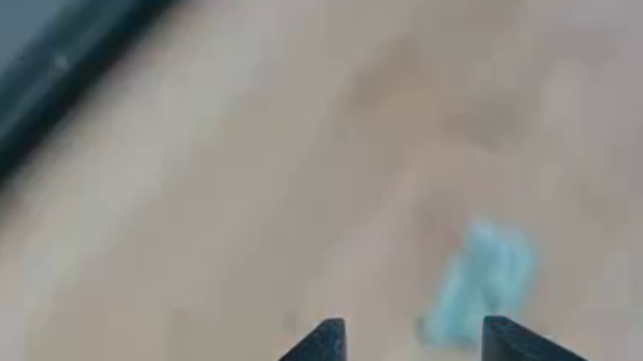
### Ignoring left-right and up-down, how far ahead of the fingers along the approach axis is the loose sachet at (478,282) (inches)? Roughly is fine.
5

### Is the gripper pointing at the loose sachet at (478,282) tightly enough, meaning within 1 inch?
nope

